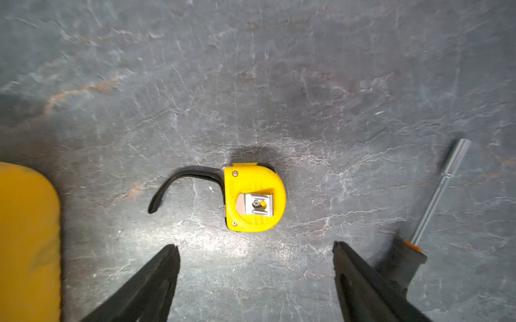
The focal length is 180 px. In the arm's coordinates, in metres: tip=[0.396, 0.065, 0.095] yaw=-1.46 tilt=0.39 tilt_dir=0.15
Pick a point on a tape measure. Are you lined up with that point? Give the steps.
Tape measure: at (251, 186)
Spot straight below the gripper: (256, 212)
Gap right in the picture ≈ -0.005 m
Gap up in the picture ≈ 0.022 m
Picture right, in the arm's axes = (cos(yaw), sin(yaw)) = (cos(-1.46), sin(-1.46)) = (0.111, -0.994)
Picture up, in the arm's axes = (-sin(yaw), cos(yaw)) = (0.994, 0.111)
Move = gap right × picture right + gap up × picture up = -0.005 × (0.111, -0.994) + 0.022 × (0.994, 0.111) = (0.021, 0.007) m
Goal = tip + move = (0.396, 0.065) + (0.021, 0.007) = (0.417, 0.072) m
Length of the move = √(0.021² + 0.007²) = 0.022 m
Lined up (within 0.02 m)? 0.022 ≥ 0.02, so no
